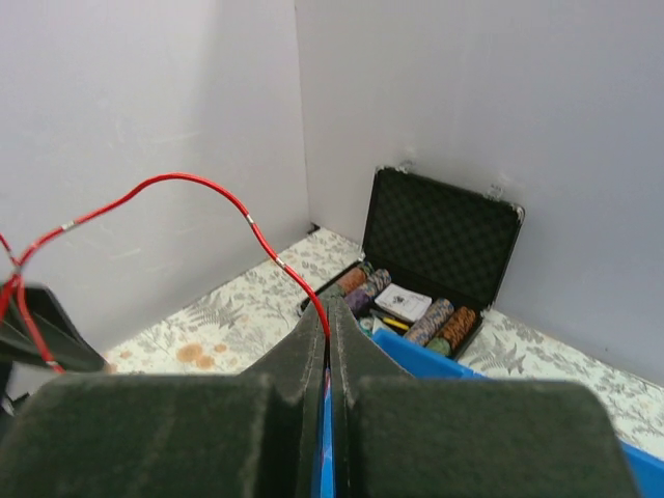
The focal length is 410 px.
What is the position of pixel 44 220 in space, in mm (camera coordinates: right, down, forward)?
(-458, -52, 640)

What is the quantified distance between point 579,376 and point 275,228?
721 mm

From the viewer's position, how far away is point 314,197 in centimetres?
107.4

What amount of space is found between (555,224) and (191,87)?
0.68 m

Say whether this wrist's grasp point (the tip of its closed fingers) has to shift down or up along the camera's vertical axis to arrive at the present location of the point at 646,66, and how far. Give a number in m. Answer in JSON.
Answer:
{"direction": "up", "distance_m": 0.259}

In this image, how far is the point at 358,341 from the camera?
0.10m

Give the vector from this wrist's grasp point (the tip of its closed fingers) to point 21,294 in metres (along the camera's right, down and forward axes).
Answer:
(-0.177, 0.004, 0.082)

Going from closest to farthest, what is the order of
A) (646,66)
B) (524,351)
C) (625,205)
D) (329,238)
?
(646,66), (625,205), (524,351), (329,238)

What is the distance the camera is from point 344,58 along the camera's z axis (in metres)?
0.82

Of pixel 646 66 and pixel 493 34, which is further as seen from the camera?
pixel 493 34

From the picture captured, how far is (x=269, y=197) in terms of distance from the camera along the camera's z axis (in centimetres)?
98.5

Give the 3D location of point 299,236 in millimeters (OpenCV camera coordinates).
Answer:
(-91, -48, 1125)

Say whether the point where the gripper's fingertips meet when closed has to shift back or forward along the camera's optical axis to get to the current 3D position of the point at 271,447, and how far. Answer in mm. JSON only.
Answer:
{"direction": "back", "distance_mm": 108}

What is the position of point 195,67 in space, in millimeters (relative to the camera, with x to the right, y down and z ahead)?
(-246, -334, 729)

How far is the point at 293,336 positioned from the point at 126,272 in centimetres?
78.0

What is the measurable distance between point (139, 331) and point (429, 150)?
69.8cm

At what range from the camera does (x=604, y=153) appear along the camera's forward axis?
0.59m

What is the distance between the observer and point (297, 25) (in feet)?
2.83

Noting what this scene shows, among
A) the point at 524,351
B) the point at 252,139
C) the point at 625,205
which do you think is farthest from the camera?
the point at 252,139

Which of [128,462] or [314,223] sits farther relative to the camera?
[314,223]

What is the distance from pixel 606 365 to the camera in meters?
0.70

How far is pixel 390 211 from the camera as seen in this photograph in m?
0.85

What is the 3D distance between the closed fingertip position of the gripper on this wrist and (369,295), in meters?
0.67

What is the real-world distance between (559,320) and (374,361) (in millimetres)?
786

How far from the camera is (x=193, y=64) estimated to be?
28.47 inches

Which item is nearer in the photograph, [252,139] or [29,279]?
[29,279]

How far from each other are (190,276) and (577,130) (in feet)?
2.55
